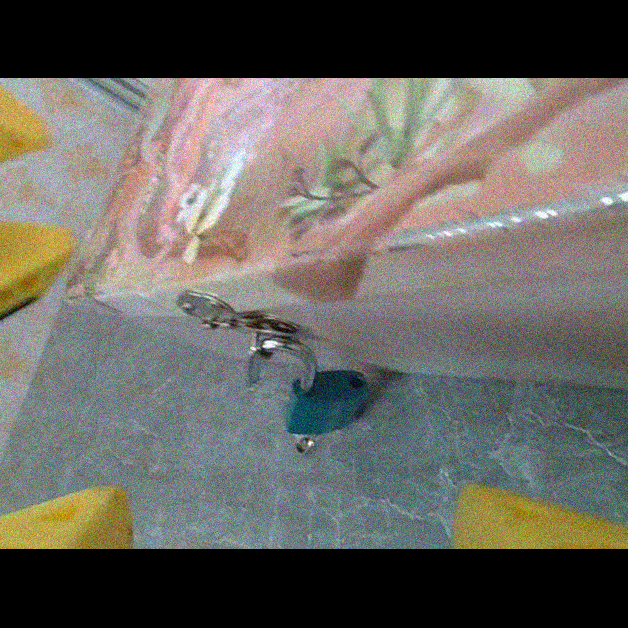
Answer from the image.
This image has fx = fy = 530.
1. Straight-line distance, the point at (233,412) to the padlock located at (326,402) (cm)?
9.5
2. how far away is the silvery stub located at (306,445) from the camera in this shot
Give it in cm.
20.5
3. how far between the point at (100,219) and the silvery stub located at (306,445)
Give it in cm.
13.1
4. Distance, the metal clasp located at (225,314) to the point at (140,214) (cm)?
7.1
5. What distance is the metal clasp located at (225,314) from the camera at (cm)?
13.8
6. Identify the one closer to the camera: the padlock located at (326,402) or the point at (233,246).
point at (233,246)
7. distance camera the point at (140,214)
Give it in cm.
18.7
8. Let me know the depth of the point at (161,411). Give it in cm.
31.1
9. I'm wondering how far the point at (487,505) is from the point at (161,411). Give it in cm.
25.9
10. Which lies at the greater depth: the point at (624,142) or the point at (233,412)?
point at (233,412)
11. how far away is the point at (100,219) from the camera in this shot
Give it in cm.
22.7
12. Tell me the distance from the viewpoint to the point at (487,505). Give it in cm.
8.2
